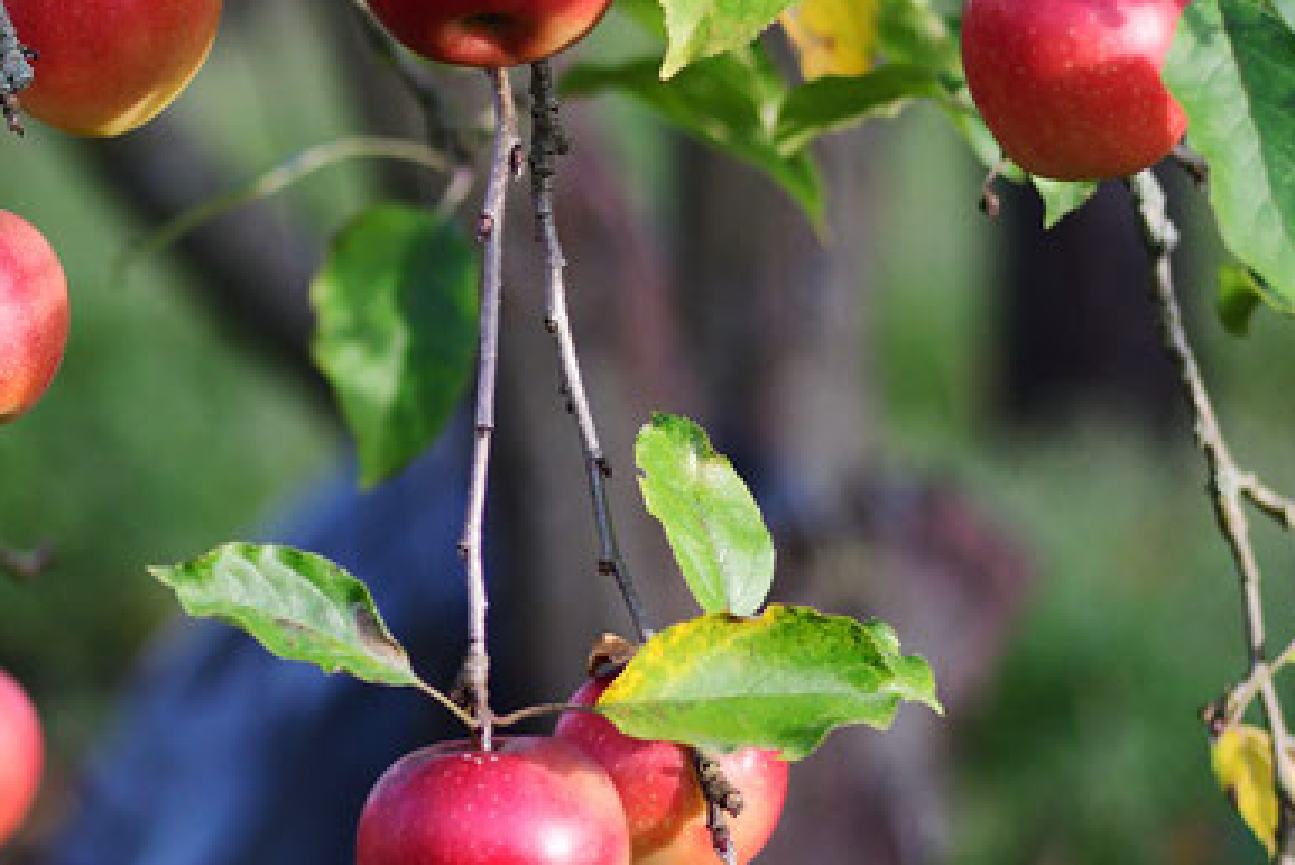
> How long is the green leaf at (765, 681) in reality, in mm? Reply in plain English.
The length of the green leaf at (765, 681) is about 78 millimetres.
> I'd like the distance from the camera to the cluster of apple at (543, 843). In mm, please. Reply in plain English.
The estimated depth of the cluster of apple at (543, 843) from the camera is 769 millimetres.
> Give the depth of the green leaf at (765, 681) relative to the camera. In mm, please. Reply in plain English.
The camera is separated from the green leaf at (765, 681) by 767 millimetres.
